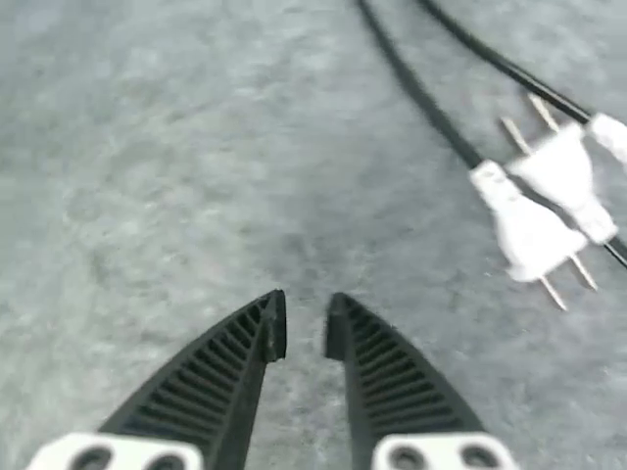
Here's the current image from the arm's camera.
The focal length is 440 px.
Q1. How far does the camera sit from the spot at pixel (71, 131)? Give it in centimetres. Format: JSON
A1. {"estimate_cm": 16.6}

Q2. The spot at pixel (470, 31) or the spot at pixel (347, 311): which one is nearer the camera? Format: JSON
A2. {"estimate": "spot at pixel (347, 311)"}

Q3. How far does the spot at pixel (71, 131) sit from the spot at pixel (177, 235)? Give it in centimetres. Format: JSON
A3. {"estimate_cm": 5.8}

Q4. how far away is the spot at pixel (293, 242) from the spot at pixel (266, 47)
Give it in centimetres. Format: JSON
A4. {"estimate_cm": 7.5}

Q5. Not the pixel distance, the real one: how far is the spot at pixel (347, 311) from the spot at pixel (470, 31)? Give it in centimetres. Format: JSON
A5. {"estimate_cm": 11.6}

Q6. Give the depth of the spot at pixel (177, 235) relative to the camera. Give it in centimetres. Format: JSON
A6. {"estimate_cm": 15.9}

